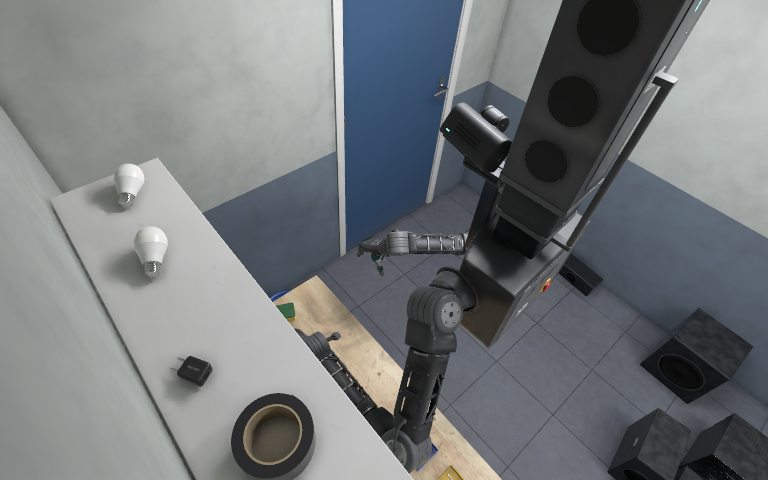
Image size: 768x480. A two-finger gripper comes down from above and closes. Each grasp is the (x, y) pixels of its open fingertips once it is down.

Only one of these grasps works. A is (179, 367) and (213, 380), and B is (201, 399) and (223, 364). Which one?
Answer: A

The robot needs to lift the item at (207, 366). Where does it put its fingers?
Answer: [[185, 390], [206, 358]]

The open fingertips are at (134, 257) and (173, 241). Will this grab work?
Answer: Yes

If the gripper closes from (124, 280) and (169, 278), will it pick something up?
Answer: No

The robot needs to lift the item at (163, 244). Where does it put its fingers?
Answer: [[131, 247], [170, 250]]

